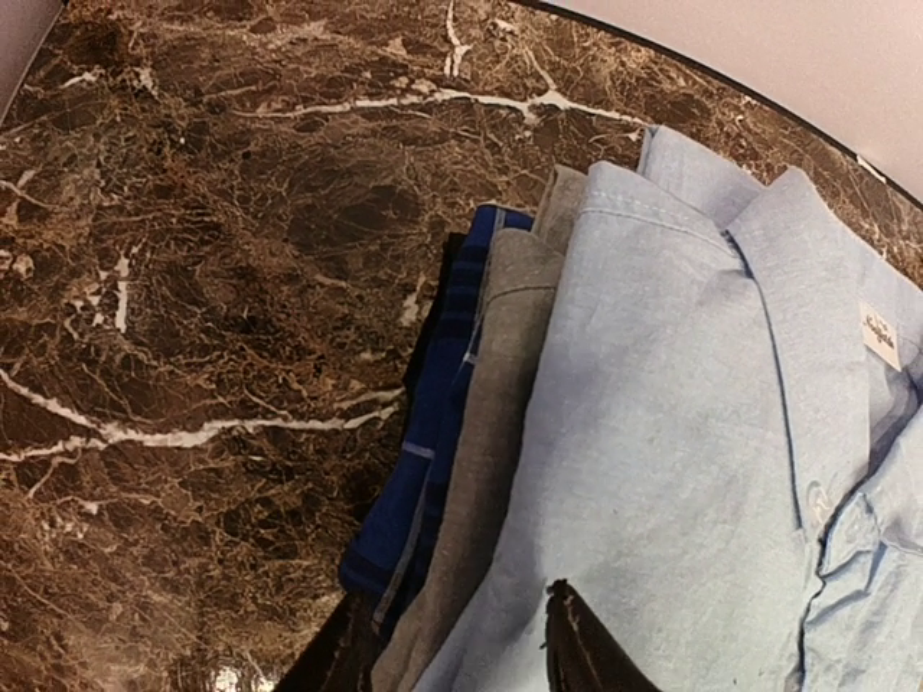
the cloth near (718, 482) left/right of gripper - Right
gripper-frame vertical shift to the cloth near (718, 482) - 1.1 centimetres up
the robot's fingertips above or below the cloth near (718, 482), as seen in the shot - Below
